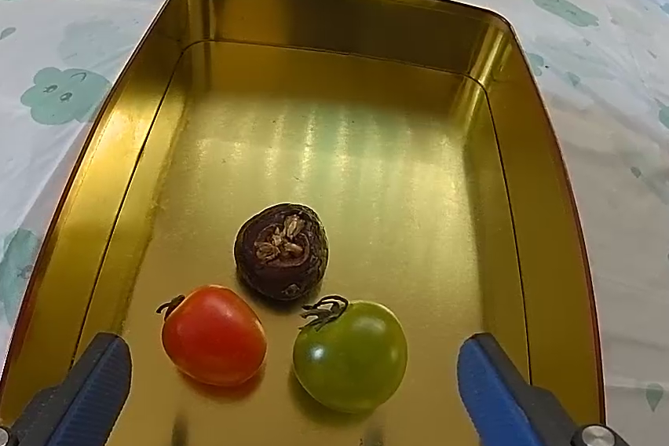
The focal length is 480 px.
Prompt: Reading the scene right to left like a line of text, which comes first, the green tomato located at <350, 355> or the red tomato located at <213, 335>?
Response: the green tomato

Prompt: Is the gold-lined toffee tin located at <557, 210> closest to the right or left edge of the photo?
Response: right

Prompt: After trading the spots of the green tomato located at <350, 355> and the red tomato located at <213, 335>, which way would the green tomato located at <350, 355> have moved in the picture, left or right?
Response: left

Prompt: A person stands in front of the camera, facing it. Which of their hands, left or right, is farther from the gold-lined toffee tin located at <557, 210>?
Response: right

